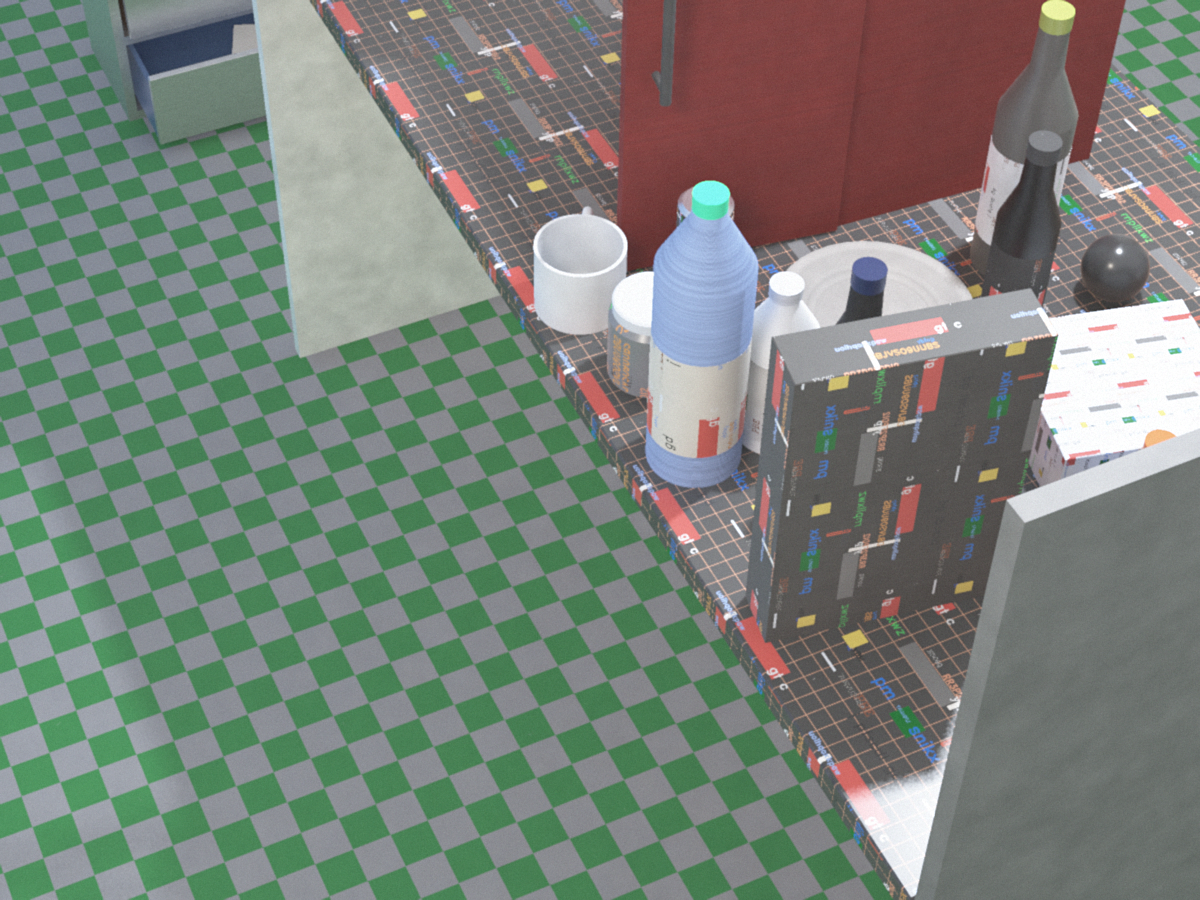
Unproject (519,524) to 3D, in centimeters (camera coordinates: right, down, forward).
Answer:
(-11.0, 10.2, 295.3)

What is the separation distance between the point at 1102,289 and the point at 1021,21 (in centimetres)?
27.2

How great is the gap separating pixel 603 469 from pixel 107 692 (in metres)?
0.743

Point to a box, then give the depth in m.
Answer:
(892, 460), 1.707 m

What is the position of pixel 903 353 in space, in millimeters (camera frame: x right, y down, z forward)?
(229, -73, 1634)

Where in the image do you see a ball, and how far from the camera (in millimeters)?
[1115,267], 2087 millimeters

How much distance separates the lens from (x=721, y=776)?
2.678m

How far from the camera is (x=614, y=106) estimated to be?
7.655 ft

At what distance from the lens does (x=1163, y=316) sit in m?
2.019

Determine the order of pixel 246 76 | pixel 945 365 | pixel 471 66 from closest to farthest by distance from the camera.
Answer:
pixel 945 365
pixel 471 66
pixel 246 76

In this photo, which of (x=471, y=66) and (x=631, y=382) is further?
(x=471, y=66)

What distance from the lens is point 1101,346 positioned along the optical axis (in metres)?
1.991

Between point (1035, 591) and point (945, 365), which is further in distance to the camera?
point (945, 365)

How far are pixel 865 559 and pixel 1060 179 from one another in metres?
0.498

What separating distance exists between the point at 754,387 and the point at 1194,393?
15.69 inches

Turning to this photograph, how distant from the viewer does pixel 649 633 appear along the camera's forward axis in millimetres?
2828

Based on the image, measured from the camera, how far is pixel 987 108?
2.169m

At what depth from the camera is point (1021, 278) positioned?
2022 mm

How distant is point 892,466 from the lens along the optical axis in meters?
1.712
